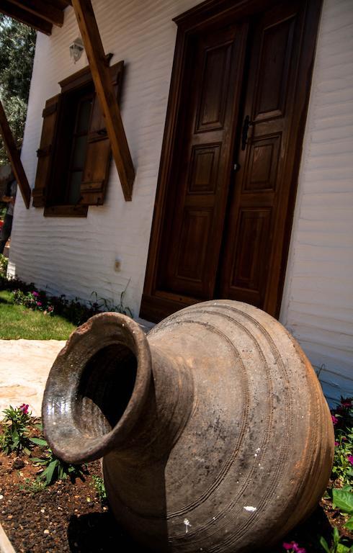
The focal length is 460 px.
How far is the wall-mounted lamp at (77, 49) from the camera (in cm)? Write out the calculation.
Edge pixels: (74, 39), (78, 60)
True size ≈ 31.6 cm
Size in the image = sqrt((78 - 74)^2 + (60 - 39)^2) = 21 px
Depth = focal length * true size / size in the image = 460 * 31.6 / 21 = 692.2 cm
